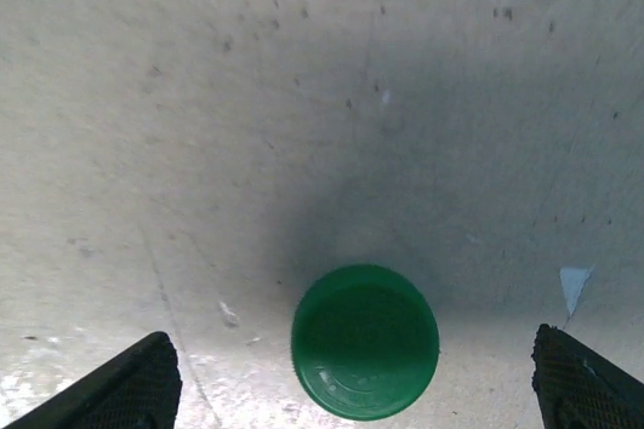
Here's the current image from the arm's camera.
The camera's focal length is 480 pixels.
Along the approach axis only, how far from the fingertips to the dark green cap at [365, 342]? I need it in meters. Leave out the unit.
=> 0.021
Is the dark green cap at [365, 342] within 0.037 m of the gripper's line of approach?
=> Yes.
